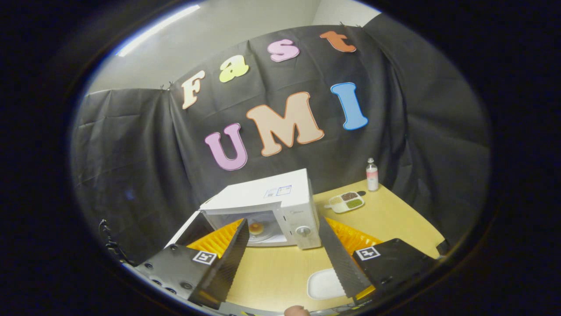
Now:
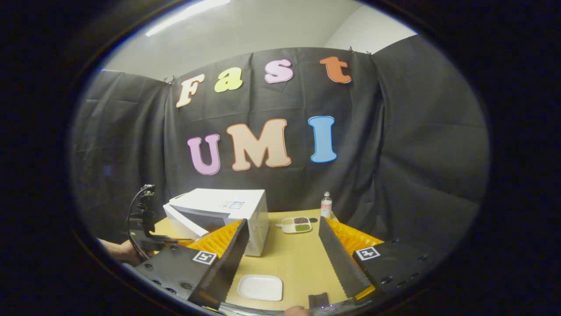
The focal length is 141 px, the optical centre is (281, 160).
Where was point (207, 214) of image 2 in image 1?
[251, 210]
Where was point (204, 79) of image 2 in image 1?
[204, 75]
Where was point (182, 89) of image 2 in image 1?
[185, 90]
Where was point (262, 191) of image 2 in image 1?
[304, 170]
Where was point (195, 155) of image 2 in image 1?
[217, 152]
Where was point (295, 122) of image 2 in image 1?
[317, 93]
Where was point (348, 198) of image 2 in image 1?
[388, 163]
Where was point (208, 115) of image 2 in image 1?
[221, 106]
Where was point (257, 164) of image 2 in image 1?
[289, 144]
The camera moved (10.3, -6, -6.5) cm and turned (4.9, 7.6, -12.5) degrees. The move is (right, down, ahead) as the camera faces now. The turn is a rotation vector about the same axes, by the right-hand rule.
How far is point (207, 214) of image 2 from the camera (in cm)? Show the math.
Match in image 1: (251, 210)
Lens distortion: too large to triangulate
Depth ≈ 45.1 cm
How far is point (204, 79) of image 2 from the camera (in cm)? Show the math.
Match in image 1: (204, 75)
Lens distortion: too large to triangulate
Depth ≈ 81.8 cm
